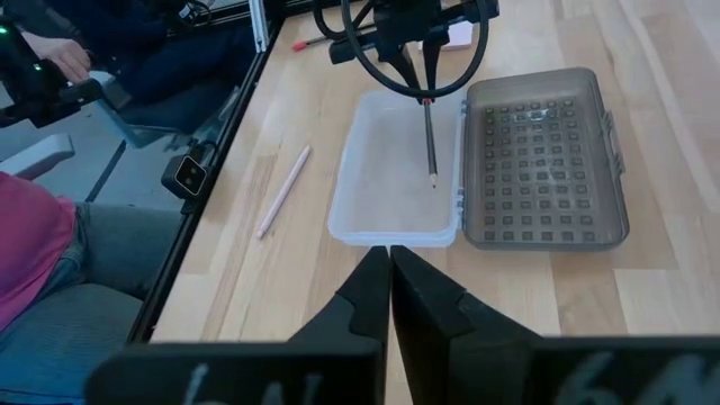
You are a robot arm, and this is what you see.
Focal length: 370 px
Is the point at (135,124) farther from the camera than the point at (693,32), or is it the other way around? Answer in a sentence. The farther one is the point at (135,124).
